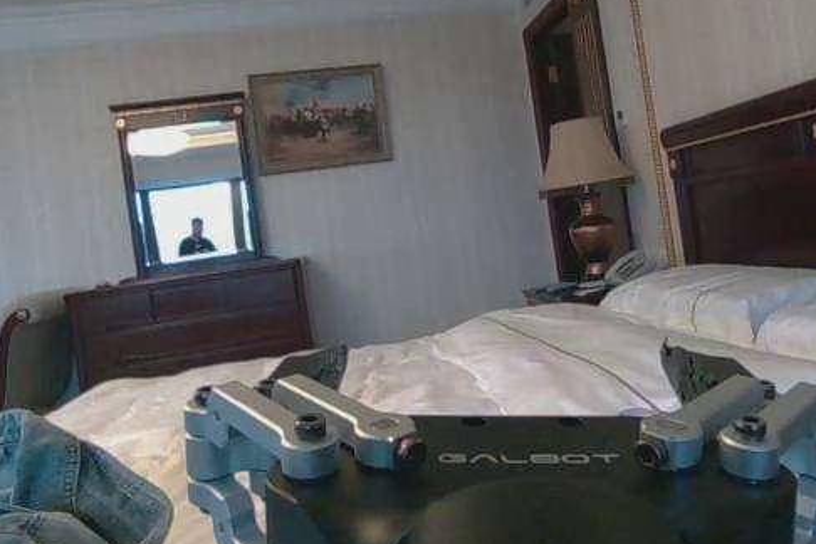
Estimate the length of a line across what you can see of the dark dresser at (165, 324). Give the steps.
Real size ~ 113.6 cm
Edge pixels: (73, 341), (305, 300)
Size in pixels = sqrt((305 - 73)**2 + (341 - 300)**2) = 236 px
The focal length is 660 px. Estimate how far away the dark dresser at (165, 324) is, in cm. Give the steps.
Depth = focal length * real size / size in pixels = 660 * 113.6 / 236 = 317.7 cm
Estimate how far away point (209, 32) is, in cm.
387.0
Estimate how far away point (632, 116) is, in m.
2.91
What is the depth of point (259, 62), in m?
3.92
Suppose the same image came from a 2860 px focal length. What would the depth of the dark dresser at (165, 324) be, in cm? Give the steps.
Depth = focal length * real size / size in pixels = 2860 * 113.6 / 236 = 1376.7 cm
